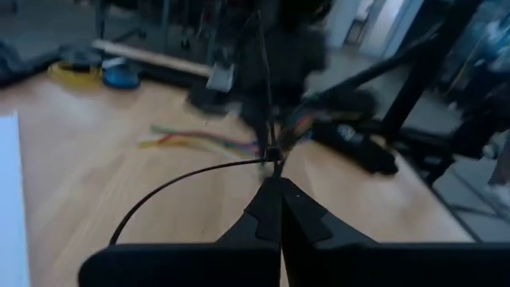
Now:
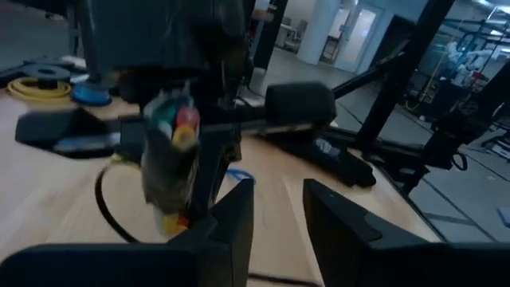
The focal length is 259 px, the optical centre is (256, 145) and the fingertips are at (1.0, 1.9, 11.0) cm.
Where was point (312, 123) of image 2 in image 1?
[337, 111]
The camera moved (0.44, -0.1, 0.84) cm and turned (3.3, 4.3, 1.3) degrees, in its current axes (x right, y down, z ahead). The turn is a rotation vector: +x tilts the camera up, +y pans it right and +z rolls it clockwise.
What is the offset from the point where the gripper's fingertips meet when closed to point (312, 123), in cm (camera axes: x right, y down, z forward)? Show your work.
In image 1: (337, 111)
Lens distortion: small
Corrected for the turn = (337, 111) rotated by (-3.3, -4.3, -1.3) degrees = (315, 125)
Parallax in x = 315 − 312 = 3 px, too small to triangulate
Depth by eye ≈ 16.4 cm
Right of the camera = (x − centre x) × depth ÷ focal length = (312 − 256) × 16.4 ÷ 259 = 3.5 cm
Down from the camera = (y − centre y) × depth ÷ focal length = (123 − 145) × 16.4 ÷ 259 = -1.4 cm
Offset = (right, down, depth) − fingertips = (3.5, -1.4, 16.4) − (1.0, 1.9, 11.0) = (2.5, -3.3, 5.4) cm
Would closing now pinch that exact spot? no
